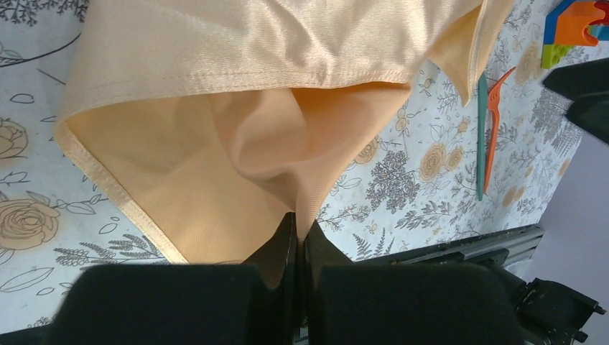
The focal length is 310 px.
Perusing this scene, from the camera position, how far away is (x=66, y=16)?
0.397 feet

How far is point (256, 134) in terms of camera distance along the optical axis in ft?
0.494

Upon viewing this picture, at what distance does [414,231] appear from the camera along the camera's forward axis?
1.152ft

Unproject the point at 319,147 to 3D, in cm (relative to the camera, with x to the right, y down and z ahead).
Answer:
(0.6, -1.4, 15.2)

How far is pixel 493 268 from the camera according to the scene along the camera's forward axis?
50.2 cm

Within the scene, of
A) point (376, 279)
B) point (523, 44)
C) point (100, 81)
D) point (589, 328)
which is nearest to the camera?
point (376, 279)

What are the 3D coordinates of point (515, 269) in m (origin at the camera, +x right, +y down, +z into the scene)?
(0.463, 0.205, 0.673)

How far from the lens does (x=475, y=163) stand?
374 mm

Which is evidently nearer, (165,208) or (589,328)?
(165,208)

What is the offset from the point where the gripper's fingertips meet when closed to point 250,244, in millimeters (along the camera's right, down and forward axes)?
(-36, 28, 63)

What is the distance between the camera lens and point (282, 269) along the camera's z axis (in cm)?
7.7

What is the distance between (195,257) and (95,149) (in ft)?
0.286

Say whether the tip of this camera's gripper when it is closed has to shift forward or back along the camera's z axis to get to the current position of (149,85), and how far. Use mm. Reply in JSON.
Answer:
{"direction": "back", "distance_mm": 23}

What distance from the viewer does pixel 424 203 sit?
0.339 meters

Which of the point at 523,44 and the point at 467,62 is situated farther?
the point at 523,44

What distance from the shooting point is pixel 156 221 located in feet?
0.568

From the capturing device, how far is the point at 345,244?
0.286m

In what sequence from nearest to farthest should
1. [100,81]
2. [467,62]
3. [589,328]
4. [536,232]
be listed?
[100,81] → [467,62] → [589,328] → [536,232]

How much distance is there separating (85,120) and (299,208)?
10.3 cm

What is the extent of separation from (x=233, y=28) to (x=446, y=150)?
0.264m

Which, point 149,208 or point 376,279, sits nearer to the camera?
point 376,279

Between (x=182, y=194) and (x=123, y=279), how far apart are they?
0.496ft

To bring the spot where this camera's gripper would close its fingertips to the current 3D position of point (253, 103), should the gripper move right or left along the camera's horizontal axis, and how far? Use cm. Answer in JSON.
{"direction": "left", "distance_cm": 2.3}

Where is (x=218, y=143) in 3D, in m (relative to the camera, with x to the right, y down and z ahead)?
(-0.048, -0.018, 0.171)

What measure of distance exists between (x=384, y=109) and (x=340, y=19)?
5.1 centimetres

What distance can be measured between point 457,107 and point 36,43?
314mm

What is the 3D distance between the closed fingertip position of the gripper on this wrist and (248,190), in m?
0.056
